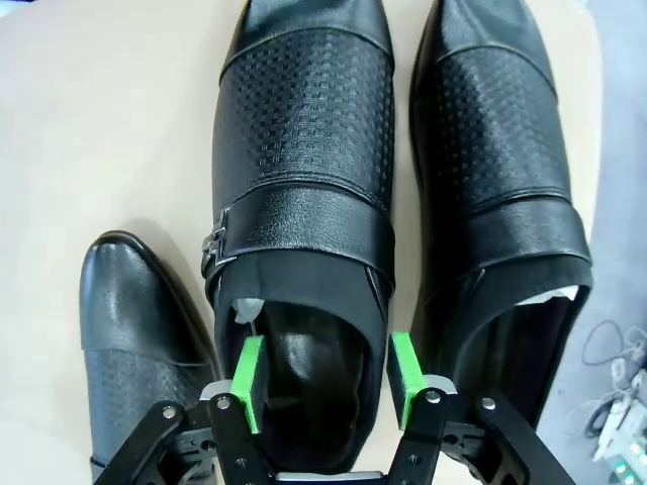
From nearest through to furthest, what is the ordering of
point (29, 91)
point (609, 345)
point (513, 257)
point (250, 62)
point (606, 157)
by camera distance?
point (513, 257) < point (250, 62) < point (29, 91) < point (606, 157) < point (609, 345)

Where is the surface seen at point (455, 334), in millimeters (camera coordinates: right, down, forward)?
(52, 33, 135)

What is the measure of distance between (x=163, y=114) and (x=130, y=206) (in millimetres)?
59

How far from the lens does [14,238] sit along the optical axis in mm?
206

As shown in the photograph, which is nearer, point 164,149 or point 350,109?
point 350,109

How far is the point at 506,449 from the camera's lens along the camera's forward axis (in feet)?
0.25

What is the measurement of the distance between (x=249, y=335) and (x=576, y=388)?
1.82 meters

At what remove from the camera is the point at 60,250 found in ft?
0.69

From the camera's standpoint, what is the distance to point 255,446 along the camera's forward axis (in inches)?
3.18

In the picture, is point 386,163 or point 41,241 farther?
point 41,241

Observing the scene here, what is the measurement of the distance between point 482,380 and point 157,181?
0.23m

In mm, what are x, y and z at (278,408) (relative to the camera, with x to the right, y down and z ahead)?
(-17, 61, 133)

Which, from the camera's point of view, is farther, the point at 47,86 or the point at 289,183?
the point at 47,86

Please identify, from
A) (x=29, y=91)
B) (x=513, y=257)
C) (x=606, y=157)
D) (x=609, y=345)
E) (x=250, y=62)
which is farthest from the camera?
(x=609, y=345)

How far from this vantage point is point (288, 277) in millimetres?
114

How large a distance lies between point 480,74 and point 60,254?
0.28m

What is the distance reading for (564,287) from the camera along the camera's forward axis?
114 mm

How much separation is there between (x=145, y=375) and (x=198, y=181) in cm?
11.6

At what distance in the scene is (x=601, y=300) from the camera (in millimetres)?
1219

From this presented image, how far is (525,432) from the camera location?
0.08 meters

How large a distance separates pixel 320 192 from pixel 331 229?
0.048 ft

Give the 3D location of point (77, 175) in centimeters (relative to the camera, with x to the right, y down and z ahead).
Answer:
(-15.8, -4.9, 19.6)

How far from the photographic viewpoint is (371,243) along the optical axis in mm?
127
